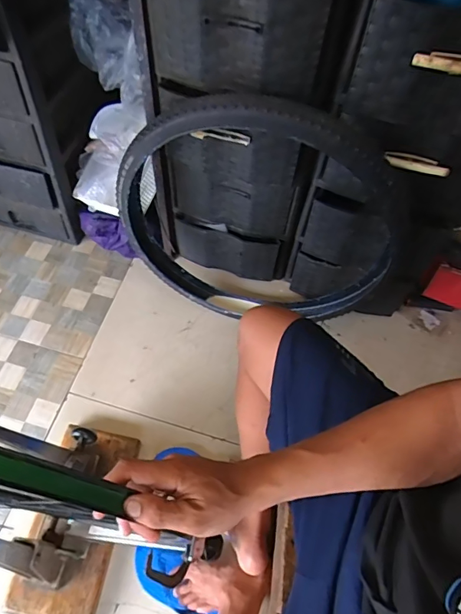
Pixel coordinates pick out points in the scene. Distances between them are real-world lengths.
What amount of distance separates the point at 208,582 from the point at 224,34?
0.989 meters

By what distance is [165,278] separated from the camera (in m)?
1.185

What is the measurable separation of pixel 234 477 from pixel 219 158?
27.73 inches

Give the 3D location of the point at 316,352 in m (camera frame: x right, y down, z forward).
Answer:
(0.134, 0.069, 0.692)

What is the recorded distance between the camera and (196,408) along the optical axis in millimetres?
1141

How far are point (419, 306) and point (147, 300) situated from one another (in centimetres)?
79.7

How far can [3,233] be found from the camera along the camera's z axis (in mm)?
1393

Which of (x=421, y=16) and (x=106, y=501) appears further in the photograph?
(x=421, y=16)

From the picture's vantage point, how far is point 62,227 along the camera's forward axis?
4.414ft

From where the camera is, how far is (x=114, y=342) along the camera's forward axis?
1.239 meters

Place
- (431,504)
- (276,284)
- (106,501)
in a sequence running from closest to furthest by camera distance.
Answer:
(106,501) → (431,504) → (276,284)

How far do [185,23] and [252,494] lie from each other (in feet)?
2.409

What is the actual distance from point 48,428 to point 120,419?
0.583 ft

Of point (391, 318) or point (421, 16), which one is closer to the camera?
point (421, 16)

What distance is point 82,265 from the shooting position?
1.362 meters

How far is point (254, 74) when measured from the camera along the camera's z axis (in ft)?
2.505

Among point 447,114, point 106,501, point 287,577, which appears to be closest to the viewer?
point 106,501

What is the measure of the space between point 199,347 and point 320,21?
0.826 meters

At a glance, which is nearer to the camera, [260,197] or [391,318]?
[260,197]

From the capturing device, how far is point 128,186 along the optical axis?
96.1 centimetres

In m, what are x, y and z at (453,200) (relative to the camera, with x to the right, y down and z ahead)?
(0.450, -0.218, 0.897)

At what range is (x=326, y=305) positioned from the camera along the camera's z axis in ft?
3.876

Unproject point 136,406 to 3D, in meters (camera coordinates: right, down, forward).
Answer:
(-0.244, 0.257, 1.134)
